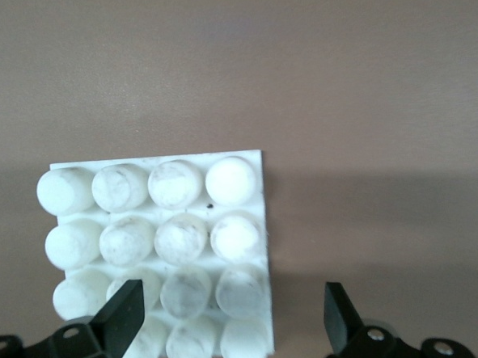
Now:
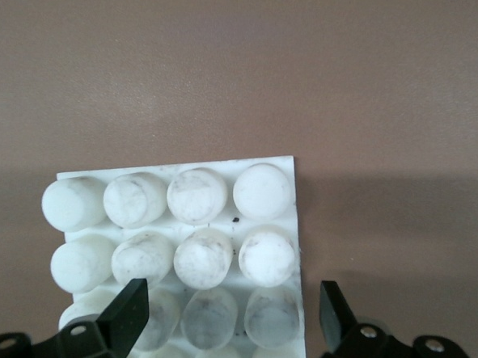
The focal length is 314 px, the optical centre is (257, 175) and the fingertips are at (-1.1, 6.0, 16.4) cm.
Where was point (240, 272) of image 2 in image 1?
[212, 251]
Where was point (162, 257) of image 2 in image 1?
[144, 238]
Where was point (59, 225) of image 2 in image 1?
[52, 210]
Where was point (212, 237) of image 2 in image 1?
[187, 221]
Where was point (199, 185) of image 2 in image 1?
[175, 175]
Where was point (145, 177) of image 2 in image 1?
[129, 168]
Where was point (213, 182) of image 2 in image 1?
[188, 172]
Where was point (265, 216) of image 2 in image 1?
[234, 202]
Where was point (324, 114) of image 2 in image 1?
[289, 113]
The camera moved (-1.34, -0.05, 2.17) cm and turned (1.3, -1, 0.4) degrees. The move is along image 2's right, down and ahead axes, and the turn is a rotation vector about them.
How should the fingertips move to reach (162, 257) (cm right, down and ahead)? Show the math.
In image 1: (144, 238)
Lens distortion: small
With the camera's turn undone = (144, 238) rotated by (-1.3, 1, -0.4) degrees = (150, 246)
Shift in x = 150 - 162 = -12 px
Pixels from centre = 150 - 257 = -107 px
Depth = (focal length * move right - pixels from centre * move ahead) / shift = (314 * (-1.34) - (-107) * 2.17) / (-12) = (-420.76 - (-232.19)) / (-12) = -188.57 / (-12) = 15.7 cm
Right of the camera = (x - centre x) * depth / focal length = (162 - 257) * 15.7 / 314 = -4.8 cm
Down from the camera = (y - centre y) * depth / focal length = (257 - 175) * 15.7 / 314 = 4.1 cm
Offset = (right, down, depth) - fingertips = (-4.8, 4.1, 15.7) - (-1.1, 6.0, 16.4) = (-3.7, -1.9, -0.7) cm
Between the fingers? no
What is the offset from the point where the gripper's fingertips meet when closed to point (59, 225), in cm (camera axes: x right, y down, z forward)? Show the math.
In image 1: (52, 210)
Lens distortion: small
With the camera's turn undone = (52, 210) rotated by (-1.3, 1, -0.4) degrees = (59, 218)
Shift in y = 218 - 225 = -7 px, too small to triangulate
Estimated depth: about 15.2 cm
Right of the camera = (x - centre x) * depth / focal length = (59 - 257) * 15.2 / 314 = -9.6 cm
Down from the camera = (y - centre y) * depth / focal length = (225 - 175) * 15.2 / 314 = 2.4 cm
Offset = (right, down, depth) - fingertips = (-9.6, 2.4, 15.2) - (-1.1, 6.0, 16.4) = (-8.5, -3.6, -1.2) cm
Between the fingers? no
